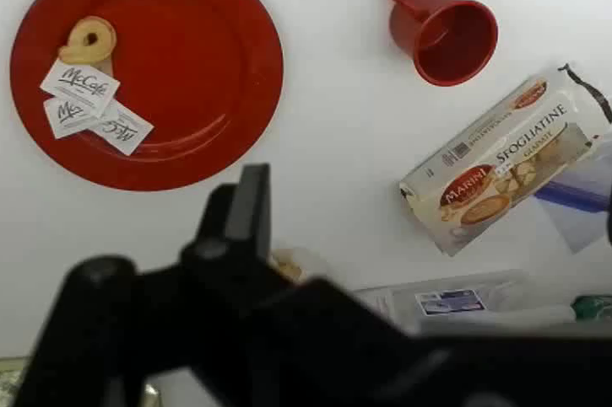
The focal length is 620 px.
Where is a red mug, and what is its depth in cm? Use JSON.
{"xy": [446, 31], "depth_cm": 68.8}
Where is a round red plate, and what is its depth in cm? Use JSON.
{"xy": [185, 44], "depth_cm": 61.2}
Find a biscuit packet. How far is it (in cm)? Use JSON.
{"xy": [505, 159], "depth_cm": 75.0}
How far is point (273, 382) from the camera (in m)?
0.10
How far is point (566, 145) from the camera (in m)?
0.76
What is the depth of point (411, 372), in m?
0.08
